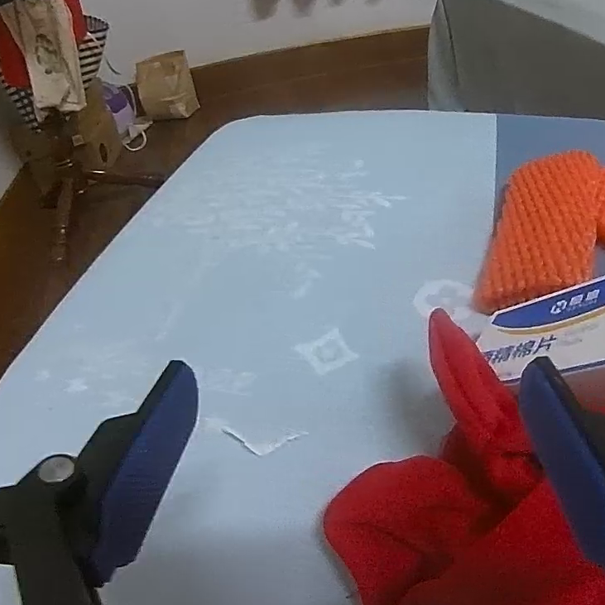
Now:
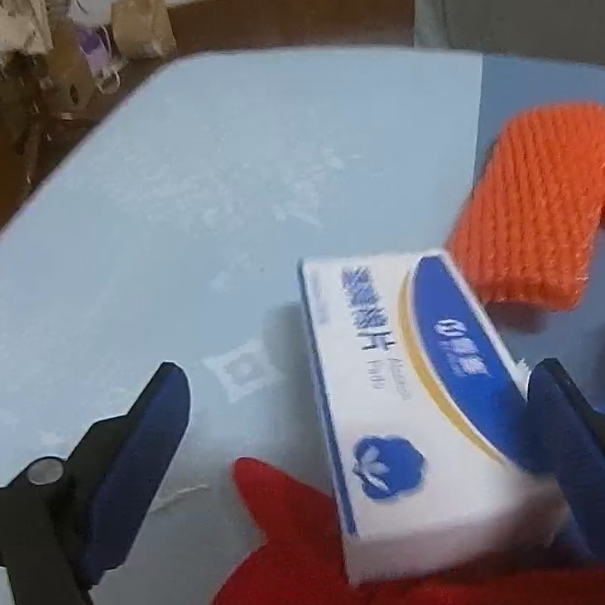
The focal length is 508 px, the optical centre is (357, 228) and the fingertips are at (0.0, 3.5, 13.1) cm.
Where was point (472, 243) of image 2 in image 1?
[501, 263]
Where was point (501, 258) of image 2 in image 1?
[527, 271]
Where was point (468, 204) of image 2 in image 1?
[494, 234]
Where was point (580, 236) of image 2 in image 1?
[584, 249]
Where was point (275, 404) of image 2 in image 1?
[354, 376]
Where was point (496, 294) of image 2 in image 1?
[522, 295]
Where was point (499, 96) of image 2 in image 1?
[510, 147]
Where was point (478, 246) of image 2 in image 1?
[507, 264]
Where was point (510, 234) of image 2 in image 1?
[530, 254]
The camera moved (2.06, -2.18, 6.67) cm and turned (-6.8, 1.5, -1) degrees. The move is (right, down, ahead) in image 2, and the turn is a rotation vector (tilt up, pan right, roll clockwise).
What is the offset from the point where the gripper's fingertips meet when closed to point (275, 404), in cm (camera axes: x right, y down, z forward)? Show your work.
Same point in image 1: (354, 376)
Lens distortion: small
With the camera's turn undone = (354, 376) rotated by (6.8, -1.5, 1) degrees = (339, 312)
Parallax in y = 312 - 404 = -92 px
Pixels from centre = 312 - 228 = 84 px
Depth = (focal length * move down - pixels from centre * move ahead) / parallax = (508 * (-2.18) - 84 * 6.67) / (-92) = (-1107.44 - 560.28) / (-92) = -1667.72 / (-92) = 18.1 cm
Right of the camera: about -3.1 cm
Down from the camera: about 6.6 cm
Offset = (right, down, depth) - fingertips = (-3.1, 6.6, 18.1) - (0.0, 3.5, 13.1) = (-3.1, 3.1, 5.0) cm
Is that point where the fingertips would close? no
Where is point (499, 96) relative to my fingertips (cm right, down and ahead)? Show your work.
Same point in image 1: (510, 147)
Lens distortion: small
With the camera's turn undone = (510, 147) rotated by (6.8, -1.5, 1) degrees = (501, 87)
Parallax in y = 87 - 96 = -9 px, too small to triangulate
Estimated depth: about 31.7 cm
Right of the camera: about 9.3 cm
Down from the camera: about -8.7 cm
Offset = (right, down, depth) - fingertips = (9.3, -8.7, 31.7) - (0.0, 3.5, 13.1) = (9.3, -12.2, 18.6) cm
Is that point where the fingertips would close? no
